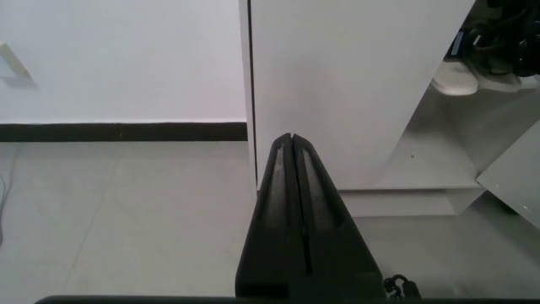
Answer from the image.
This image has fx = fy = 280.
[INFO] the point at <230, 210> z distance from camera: 0.618 meters.
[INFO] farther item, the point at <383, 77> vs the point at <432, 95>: The point at <432, 95>.
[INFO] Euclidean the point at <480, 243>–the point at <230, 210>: 0.552 meters.
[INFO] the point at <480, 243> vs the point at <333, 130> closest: The point at <333, 130>.
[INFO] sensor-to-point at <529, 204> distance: 0.447 meters.
